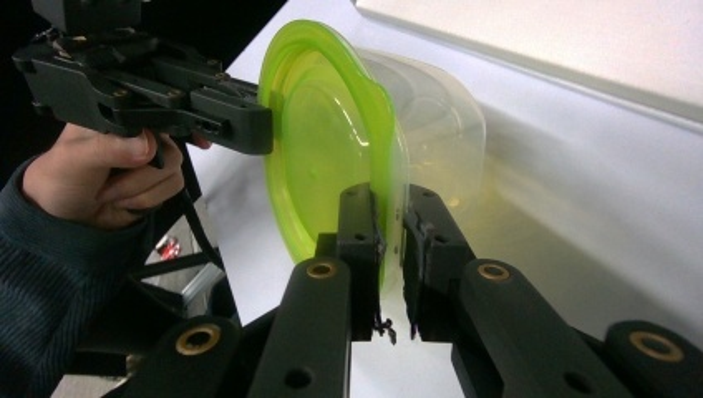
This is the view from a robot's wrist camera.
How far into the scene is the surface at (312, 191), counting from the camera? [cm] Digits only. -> 17.4
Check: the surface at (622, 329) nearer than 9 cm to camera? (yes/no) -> yes
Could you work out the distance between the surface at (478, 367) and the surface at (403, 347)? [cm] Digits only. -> 9.9
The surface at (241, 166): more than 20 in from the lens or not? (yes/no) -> no
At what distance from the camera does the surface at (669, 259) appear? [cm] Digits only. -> 11.6
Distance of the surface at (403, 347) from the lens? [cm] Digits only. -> 15.6
